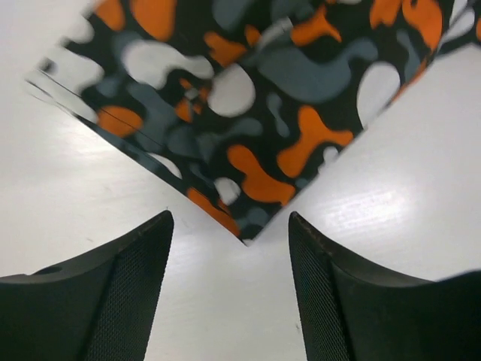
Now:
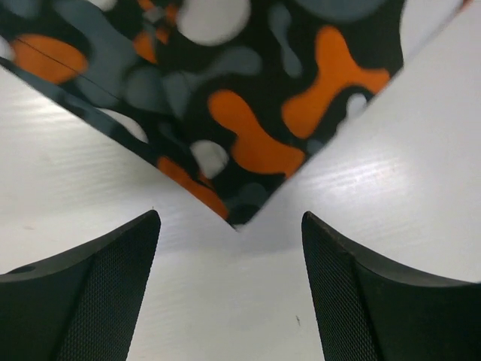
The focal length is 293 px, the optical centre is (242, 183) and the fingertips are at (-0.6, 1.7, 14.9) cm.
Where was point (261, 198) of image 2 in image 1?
[263, 219]
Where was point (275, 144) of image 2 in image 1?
[273, 181]
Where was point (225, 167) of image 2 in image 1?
[238, 197]
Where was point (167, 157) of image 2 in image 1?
[195, 189]
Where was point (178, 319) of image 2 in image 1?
[196, 322]
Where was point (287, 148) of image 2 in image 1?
[282, 184]
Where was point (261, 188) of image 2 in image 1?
[264, 212]
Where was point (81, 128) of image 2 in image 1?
[134, 167]
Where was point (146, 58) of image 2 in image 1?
[183, 119]
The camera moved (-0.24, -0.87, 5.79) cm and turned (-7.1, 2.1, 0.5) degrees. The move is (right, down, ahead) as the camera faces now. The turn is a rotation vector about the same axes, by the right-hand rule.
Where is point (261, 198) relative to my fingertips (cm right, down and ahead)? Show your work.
Same point in image 1: (263, 219)
Lens distortion: small
Without the rotation = (263, 219) rotated by (7.1, -2.1, -0.5) degrees = (252, 182)
Disparity in y = 182 - 198 = -16 px
Pixels from centre = 182 - 183 = -1 px
Depth = (focal length · move down - pixels from centre · move ahead) / disparity = (293 · (-0.87) - (-1) · 5.79) / (-16) = (-254.91 - (-5.79)) / (-16) = -249.12 / (-16) = 15.6 cm
Right of the camera = (x - centre x) · depth / focal length = (261 - 242) · 15.6 / 293 = 1.0 cm
Down from the camera = (y - centre y) · depth / focal length = (198 - 183) · 15.6 / 293 = 0.8 cm
From the fingertips = (right, down, depth) - fingertips = (1.0, 0.8, 15.6) - (-0.6, 1.7, 14.9) = (1.6, -0.9, 0.7) cm
Is that point where the fingertips would close? maybe
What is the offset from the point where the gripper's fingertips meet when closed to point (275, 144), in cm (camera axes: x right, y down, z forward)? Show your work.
Same point in image 1: (273, 181)
Lens distortion: small
Without the rotation = (273, 181) rotated by (7.1, -2.1, -0.5) degrees = (262, 144)
Disparity in x = 262 - 275 = -13 px
Pixels from centre = 262 - 242 = 20 px
Depth = (focal length · move right - pixels from centre · move ahead) / disparity = (293 · (-0.24) - 20 · 5.79) / (-13) = (-70.32 - 115.8) / (-13) = -186.12 / (-13) = 14.3 cm
Right of the camera = (x - centre x) · depth / focal length = (275 - 242) · 14.3 / 293 = 1.6 cm
Down from the camera = (y - centre y) · depth / focal length = (144 - 183) · 14.3 / 293 = -1.9 cm
From the fingertips = (right, down, depth) - fingertips = (1.6, -1.9, 14.3) - (-0.6, 1.7, 14.9) = (2.2, -3.6, -0.6) cm
Is that point where the fingertips would close? no
